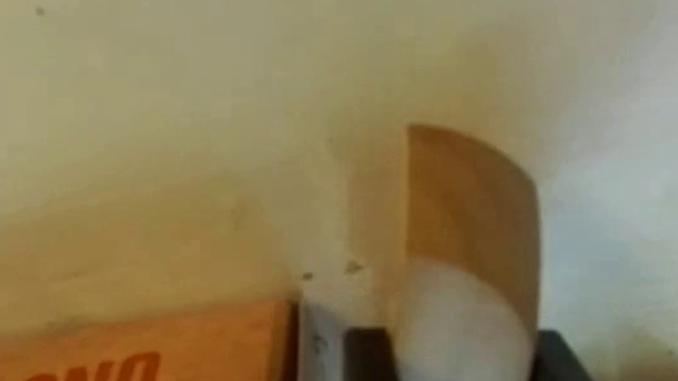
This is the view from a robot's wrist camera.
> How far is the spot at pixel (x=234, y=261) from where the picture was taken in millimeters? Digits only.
185
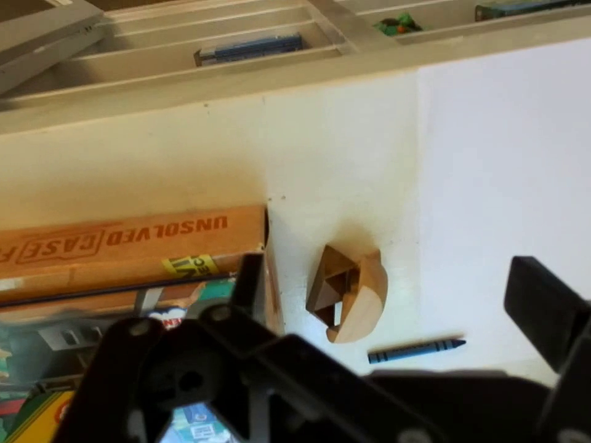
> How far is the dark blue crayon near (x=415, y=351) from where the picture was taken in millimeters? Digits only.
393
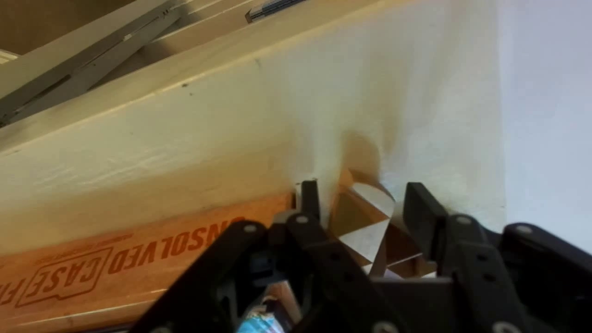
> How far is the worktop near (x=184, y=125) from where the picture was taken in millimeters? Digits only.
162
